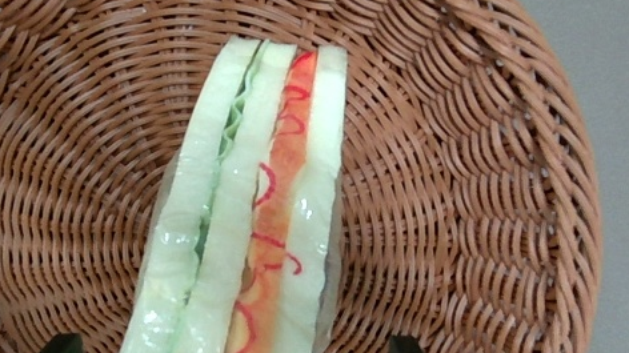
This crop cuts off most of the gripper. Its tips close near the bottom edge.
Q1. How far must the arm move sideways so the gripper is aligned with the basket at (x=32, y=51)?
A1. Maybe 9.1 cm left.

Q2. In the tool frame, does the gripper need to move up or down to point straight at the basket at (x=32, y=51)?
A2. You'd move up.

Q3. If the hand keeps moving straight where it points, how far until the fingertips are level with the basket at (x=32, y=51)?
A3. Roughly 7.2 cm ahead of the tips.

